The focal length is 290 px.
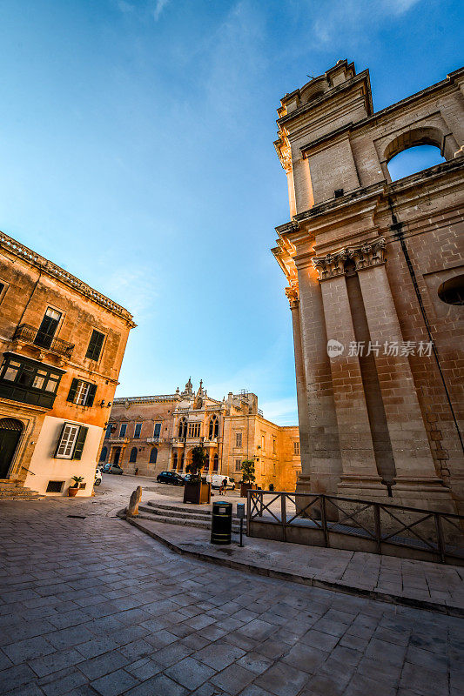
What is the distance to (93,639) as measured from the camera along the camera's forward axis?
112 inches

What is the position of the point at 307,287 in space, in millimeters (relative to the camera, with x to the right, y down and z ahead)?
(3041, -2429, 11445)

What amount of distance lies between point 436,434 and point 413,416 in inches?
30.2

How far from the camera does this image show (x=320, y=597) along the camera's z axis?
13.9 ft

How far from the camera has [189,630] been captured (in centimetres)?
318

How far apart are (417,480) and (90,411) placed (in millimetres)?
16542

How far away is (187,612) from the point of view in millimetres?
3588

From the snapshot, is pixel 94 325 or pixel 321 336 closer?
pixel 321 336

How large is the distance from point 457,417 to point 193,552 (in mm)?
7566

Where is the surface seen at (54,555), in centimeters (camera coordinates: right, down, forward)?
(-338, 395, 542)

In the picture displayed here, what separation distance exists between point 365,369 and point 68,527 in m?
9.91

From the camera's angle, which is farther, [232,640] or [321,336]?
[321,336]

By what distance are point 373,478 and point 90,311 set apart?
17.6 m

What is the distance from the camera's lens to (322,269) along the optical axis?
11.0m

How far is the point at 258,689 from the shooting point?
2.34 m

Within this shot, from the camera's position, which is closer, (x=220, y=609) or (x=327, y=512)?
(x=220, y=609)

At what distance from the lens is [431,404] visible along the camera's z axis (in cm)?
816

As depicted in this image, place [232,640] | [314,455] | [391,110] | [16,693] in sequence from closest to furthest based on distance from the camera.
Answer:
1. [16,693]
2. [232,640]
3. [314,455]
4. [391,110]

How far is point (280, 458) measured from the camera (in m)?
38.1

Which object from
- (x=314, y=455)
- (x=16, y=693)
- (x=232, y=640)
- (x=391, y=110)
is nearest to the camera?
(x=16, y=693)

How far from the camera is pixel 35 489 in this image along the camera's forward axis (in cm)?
1399

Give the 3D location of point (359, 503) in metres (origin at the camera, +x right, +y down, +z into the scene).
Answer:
(3.14, 3.82, 7.00)

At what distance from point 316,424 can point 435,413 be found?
3347 mm
